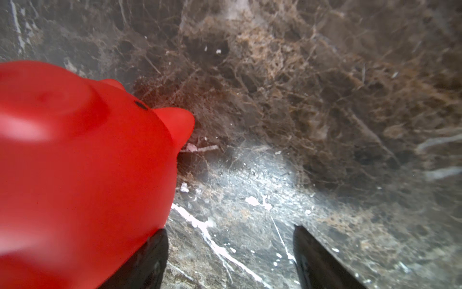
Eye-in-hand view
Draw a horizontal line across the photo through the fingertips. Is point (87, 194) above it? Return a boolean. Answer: True
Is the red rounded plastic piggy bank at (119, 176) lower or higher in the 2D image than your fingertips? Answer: Higher
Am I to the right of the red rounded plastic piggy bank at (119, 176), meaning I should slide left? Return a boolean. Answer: True
